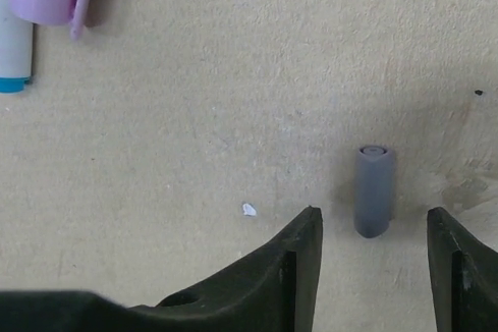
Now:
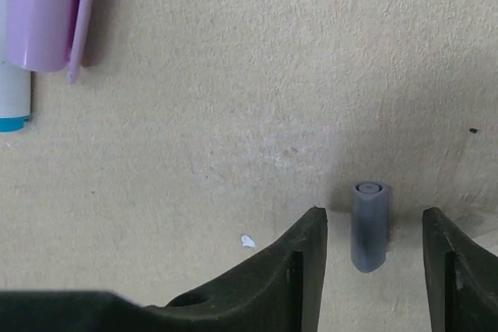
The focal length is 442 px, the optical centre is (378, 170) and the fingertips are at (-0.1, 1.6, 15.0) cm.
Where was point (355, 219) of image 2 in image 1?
[359, 183]
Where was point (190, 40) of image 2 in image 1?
out of view
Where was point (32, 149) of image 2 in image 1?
[31, 113]
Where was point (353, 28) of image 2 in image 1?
out of view
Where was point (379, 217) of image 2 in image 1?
[383, 181]
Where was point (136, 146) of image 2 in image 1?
[139, 110]
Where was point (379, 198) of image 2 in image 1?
[383, 160]
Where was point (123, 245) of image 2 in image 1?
[122, 215]
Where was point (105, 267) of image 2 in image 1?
[103, 238]
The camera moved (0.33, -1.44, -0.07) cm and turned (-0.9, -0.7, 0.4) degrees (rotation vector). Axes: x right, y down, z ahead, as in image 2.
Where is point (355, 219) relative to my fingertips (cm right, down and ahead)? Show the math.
In image 1: (359, 183)
Lens distortion: small
Without the rotation = (359, 183) rotated by (0.9, 0.7, -0.4) degrees = (364, 176)
Parallax in y = 176 - 219 = -43 px
Pixels from centre = 176 - 170 = 6 px
Depth = (focal length · move down - pixels from centre · move ahead) / parallax = (442 · (-1.44) - 6 · (-0.07)) / (-43) = (-636.48 - (-0.42)) / (-43) = -636.06 / (-43) = 14.8 cm
Right of the camera = (x - centre x) · depth / focal length = (355 - 378) · 14.8 / 442 = -0.8 cm
Down from the camera = (y - centre y) · depth / focal length = (219 - 170) · 14.8 / 442 = 1.6 cm
Offset = (right, down, depth) - fingertips = (-0.8, 1.6, 14.8) - (-0.1, 1.6, 15.0) = (-0.7, 0.0, -0.2) cm
Is that point where the fingertips would close? yes
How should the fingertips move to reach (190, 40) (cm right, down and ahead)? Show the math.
In image 1: out of view, so can't triangulate
Depth by eye ≈ 13.8 cm
Right of the camera = (x - centre x) · depth / focal length = (190 - 378) · 13.8 / 442 = -5.9 cm
Down from the camera = (y - centre y) · depth / focal length = (40 - 170) · 13.8 / 442 = -4.1 cm
Offset = (right, down, depth) - fingertips = (-5.9, -4.1, 13.8) - (-0.1, 1.6, 15.0) = (-5.8, -5.7, -1.2) cm
Is that point where the fingertips would close? no
